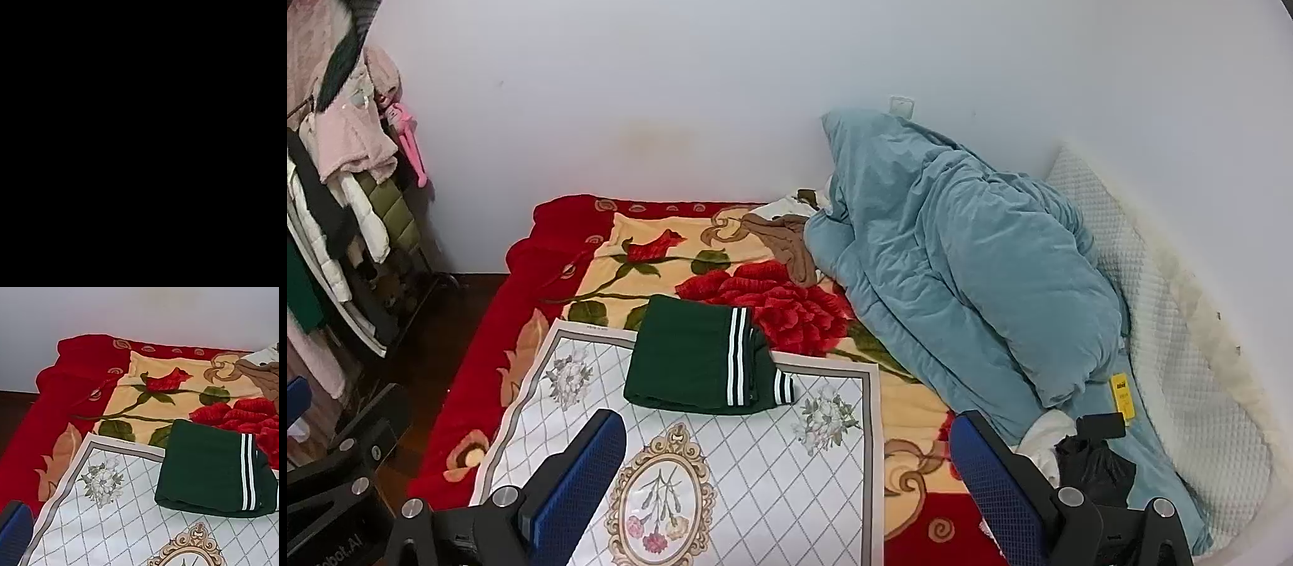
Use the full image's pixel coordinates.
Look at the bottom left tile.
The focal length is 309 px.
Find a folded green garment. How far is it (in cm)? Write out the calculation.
Position in the image: (211, 474)
Endpoints: (162, 461), (277, 486)
Size in the image = sqrt((277 - 162)^2 + (486 - 461)^2) = 118 px
Real size: about 30.1 cm
Distance = focal length * real size / size in the image = 309 * 30.1 / 118 = 78.8 cm
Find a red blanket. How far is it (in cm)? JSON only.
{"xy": [65, 413], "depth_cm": 98.5}
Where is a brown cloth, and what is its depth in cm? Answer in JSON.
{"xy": [276, 383], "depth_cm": 103.5}
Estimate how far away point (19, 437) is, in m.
0.906
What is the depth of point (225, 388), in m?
1.075
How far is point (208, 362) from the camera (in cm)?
119.1
